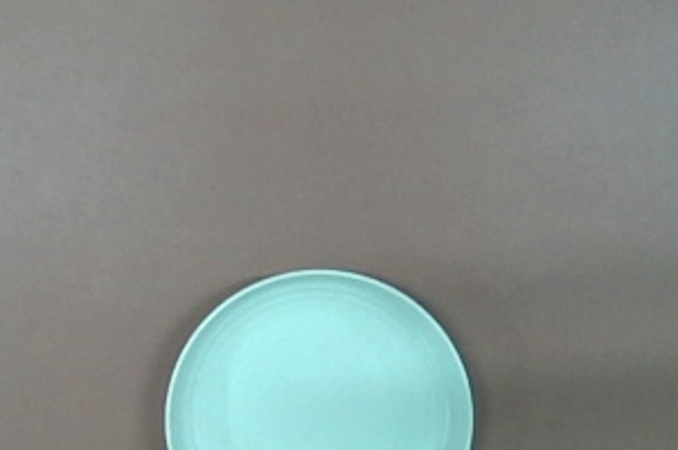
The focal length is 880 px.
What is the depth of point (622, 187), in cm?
57.6
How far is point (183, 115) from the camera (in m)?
0.579
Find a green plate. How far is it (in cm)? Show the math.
Pixel: (320, 421)
Edge pixels: (165, 420), (474, 420)
Apparent size = 474 − 165 = 309 px
Real size ≈ 20.0 cm
Depth = focal length × real size ÷ apparent size = 880 × 20.0 ÷ 309 = 57.0 cm
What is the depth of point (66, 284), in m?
0.589
